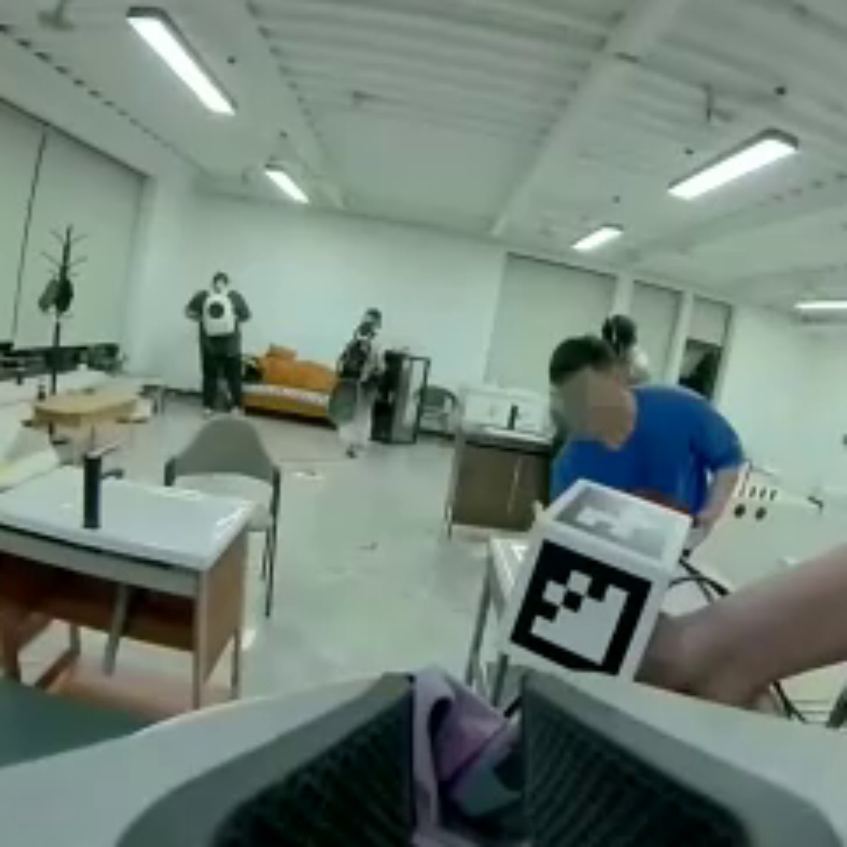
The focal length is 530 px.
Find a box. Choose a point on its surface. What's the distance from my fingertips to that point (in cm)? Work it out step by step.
Where the fingertips would meet: at (500, 658), depth ≈ 11.0 cm
Box: at (600, 565), depth ≈ 21.9 cm
Forward = object depth - fingertip depth = 21.9 - 11.0 = 10.9 cm
Right of the fingertips ≈ 5.1 cm
Down from the fingertips ≈ 1.1 cm
Distance = √(forward² + right² + down²) = √(10.9² + 5.1² + 1.1²) = 12.1 cm
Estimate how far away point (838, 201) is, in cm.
297.4
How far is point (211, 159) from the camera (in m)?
4.618
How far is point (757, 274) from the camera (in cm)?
487.8
